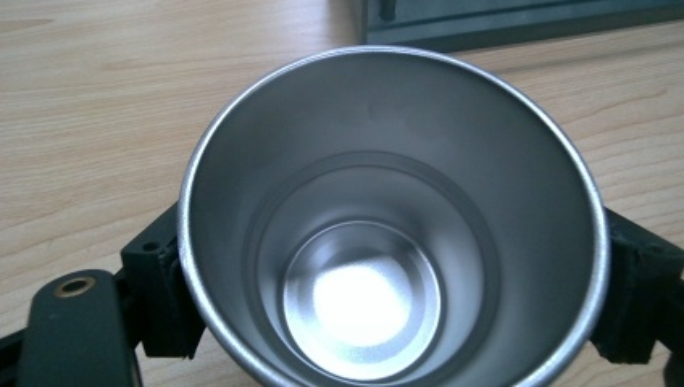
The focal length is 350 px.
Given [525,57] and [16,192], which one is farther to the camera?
[525,57]

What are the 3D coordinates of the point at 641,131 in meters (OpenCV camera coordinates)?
(0.156, -0.033, 0.181)

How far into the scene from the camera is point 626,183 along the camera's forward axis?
165mm

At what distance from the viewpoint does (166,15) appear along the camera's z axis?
0.23 meters

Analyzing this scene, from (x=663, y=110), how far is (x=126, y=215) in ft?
0.91

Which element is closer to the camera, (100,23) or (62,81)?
(62,81)

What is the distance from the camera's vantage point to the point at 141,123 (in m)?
0.18

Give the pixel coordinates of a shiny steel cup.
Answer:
(391,234)

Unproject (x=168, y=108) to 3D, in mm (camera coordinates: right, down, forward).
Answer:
(-93, -45, 186)

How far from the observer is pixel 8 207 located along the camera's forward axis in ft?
0.51

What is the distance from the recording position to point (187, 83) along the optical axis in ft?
0.64

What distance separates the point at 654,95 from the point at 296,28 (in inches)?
8.29

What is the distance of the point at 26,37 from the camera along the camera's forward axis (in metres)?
0.21

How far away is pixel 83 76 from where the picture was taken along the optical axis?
19.7 cm

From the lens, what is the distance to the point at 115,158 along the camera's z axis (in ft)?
0.56

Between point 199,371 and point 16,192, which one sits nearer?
point 199,371

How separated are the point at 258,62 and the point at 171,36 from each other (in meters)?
0.06

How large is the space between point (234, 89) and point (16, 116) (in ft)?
0.37
